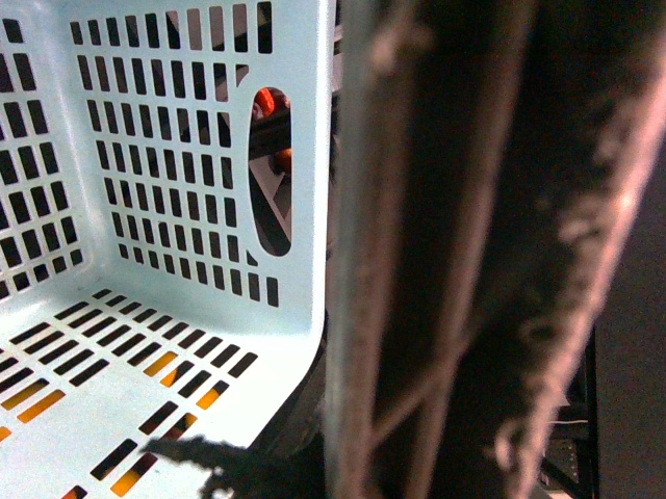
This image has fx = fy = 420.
pixel (195, 82) vs pixel (169, 198) farther ... Pixel (169, 198)
camera range to pixel (54, 212) ... 11.7 inches
pixel (69, 253) or pixel (129, 104) farther away ... Pixel (69, 253)
pixel (81, 255) distance to camera ... 12.7 inches
pixel (237, 167) depth from viewpoint ... 10.4 inches
Euclidean distance pixel (54, 212) to pixel (69, 253) ... 1.3 inches
